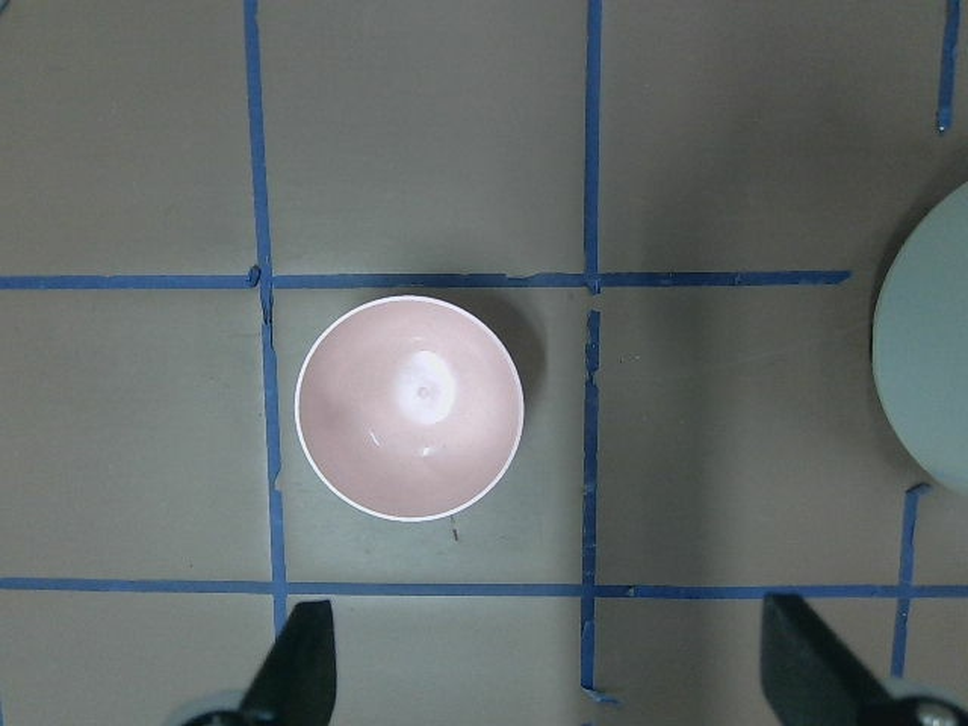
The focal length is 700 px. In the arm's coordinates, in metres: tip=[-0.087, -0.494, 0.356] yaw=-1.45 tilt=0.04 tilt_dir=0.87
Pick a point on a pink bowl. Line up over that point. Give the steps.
Pink bowl: pixel (409, 389)
Where the gripper would land: (522, 414)
Offset right in the picture ≈ -0.082 m
Offset up in the picture ≈ 0.011 m
Picture right, in the arm's axes = (cos(yaw), sin(yaw)) = (cos(-1.45), sin(-1.45)) = (0.121, -0.993)
Picture up, in the arm's axes = (-sin(yaw), cos(yaw)) = (0.993, 0.121)
Move = offset right · picture right + offset up · picture up = -0.082 · (0.121, -0.993) + 0.011 · (0.993, 0.121) = (0.001, 0.083) m
Goal = tip + move = (-0.087, -0.494) + (0.001, 0.083) = (-0.086, -0.411) m
Length of the move = √(0.001² + 0.083²) = 0.083 m
Lined up before the move (within 0.02 m)? 0.083 ≥ 0.02, so no
